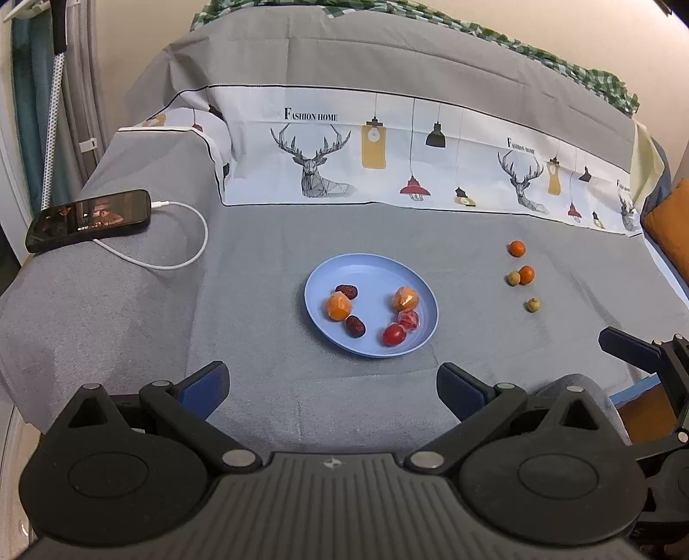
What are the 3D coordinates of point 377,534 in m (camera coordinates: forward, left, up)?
(0.040, -0.007, -0.040)

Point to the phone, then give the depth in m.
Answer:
[88,220], 0.273 m

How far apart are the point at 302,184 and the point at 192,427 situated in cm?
67.4

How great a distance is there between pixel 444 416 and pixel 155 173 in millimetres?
503

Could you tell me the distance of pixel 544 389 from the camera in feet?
1.247

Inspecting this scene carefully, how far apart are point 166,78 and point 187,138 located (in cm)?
30.8

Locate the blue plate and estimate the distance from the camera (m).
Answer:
(345, 271), 0.511 m

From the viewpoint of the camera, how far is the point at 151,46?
0.614 m

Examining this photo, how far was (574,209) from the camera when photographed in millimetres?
832

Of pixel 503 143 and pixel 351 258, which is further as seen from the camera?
pixel 503 143

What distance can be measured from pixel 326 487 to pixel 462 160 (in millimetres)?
867

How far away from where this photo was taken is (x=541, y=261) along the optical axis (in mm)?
619

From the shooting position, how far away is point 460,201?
74.3 cm

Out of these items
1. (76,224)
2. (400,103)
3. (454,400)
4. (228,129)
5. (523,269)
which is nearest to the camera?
(454,400)

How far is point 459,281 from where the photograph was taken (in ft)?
1.787

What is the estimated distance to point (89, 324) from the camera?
0.714 feet

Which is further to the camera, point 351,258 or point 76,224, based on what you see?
point 351,258

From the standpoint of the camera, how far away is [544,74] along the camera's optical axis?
64.6 cm

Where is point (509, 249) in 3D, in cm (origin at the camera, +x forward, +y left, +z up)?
(63.4, -38.7, 8.3)
